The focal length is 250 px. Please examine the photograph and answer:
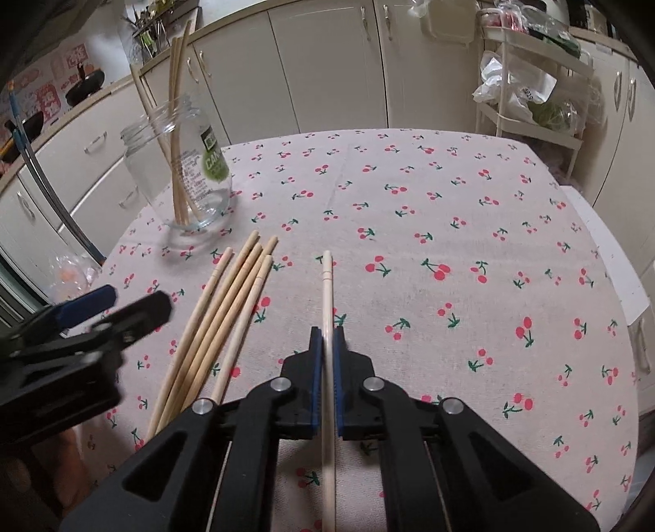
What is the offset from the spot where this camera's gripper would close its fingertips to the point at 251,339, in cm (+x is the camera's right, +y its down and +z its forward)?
(-4.6, 0.2, 0.9)

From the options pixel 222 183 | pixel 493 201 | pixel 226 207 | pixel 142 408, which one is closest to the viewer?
pixel 142 408

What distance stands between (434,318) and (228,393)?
4.70 inches

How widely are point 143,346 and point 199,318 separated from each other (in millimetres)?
57

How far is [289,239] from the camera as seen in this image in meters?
0.182

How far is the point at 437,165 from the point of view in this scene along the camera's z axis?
0.682ft

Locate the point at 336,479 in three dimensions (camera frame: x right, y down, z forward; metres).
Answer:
(0.003, 0.093, 0.086)

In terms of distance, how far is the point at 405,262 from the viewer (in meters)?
0.152

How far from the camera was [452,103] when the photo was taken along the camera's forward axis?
675 mm

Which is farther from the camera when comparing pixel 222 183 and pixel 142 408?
pixel 222 183

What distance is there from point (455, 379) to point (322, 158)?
234 mm

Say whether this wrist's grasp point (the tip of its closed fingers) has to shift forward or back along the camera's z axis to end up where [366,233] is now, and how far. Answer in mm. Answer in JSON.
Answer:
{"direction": "forward", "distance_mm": 44}

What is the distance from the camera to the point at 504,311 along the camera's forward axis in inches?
4.63

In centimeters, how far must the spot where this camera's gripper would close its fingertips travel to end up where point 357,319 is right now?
1.9

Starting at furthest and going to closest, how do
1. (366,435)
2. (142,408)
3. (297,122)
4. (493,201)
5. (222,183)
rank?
(297,122)
(222,183)
(493,201)
(142,408)
(366,435)

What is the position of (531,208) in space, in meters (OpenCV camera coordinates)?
(0.171, -0.056, 0.157)

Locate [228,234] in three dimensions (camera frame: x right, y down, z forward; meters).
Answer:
(-0.086, -0.034, 0.200)

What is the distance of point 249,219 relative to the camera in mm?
207

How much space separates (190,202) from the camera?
187mm

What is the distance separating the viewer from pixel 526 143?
1.820 feet

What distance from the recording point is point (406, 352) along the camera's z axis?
0.388 ft

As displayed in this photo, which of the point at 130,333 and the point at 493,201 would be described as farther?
the point at 493,201

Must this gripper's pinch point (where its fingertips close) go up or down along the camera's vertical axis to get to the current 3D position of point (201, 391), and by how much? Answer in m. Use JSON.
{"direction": "down", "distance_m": 0.031}

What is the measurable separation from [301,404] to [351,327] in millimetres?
64

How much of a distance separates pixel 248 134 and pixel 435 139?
1.046 metres

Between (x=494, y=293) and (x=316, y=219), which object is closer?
(x=494, y=293)

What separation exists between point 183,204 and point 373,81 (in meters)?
0.873
